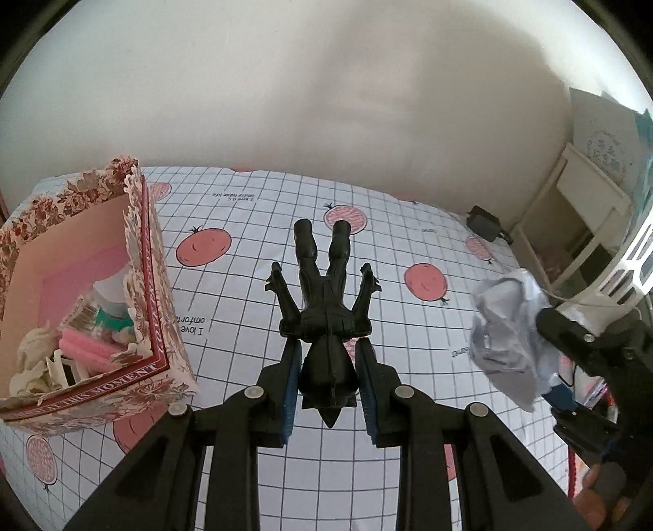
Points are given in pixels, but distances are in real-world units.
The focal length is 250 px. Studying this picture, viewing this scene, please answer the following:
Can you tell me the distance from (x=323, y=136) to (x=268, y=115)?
110 millimetres

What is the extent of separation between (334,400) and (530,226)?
673 mm

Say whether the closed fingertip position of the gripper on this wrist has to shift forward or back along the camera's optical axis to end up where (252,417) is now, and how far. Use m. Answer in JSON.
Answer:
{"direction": "back", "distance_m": 0.063}

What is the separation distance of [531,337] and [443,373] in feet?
0.516

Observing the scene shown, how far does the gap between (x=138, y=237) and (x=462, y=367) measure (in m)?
0.349

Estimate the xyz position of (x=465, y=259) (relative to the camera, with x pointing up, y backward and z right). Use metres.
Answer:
(0.037, -0.368, 0.233)

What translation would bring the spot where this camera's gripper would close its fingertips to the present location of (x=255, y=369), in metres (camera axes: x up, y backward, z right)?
(-0.045, -0.083, -0.063)

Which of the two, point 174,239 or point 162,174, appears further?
point 162,174

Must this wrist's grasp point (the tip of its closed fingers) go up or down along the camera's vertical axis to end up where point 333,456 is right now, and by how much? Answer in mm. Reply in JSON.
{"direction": "down", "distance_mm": 115}

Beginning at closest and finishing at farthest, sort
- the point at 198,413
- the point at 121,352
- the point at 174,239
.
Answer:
the point at 198,413 < the point at 121,352 < the point at 174,239

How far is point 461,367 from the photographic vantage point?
25.0cm

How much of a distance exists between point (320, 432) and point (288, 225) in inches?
10.05

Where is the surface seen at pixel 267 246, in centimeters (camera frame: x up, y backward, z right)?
(4.5, -30.3, -7.0)

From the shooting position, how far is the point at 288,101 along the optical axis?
34.7 cm

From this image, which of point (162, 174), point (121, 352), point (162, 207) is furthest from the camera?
point (162, 174)

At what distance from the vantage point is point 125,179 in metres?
0.152

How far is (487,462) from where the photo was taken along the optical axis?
0.042 m

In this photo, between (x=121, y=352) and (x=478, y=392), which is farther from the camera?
(x=478, y=392)

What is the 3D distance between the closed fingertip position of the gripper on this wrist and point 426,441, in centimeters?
8.2

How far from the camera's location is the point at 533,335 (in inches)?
4.05

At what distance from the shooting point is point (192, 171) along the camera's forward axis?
1.240 feet

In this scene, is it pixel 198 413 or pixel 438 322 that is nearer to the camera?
pixel 198 413

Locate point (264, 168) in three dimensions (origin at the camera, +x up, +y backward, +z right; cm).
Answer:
(22.5, -45.2, -11.9)

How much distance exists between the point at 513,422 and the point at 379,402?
29.1cm

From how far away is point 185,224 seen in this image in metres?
0.301

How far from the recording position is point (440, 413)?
0.067m

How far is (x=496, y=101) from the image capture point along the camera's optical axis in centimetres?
29.2
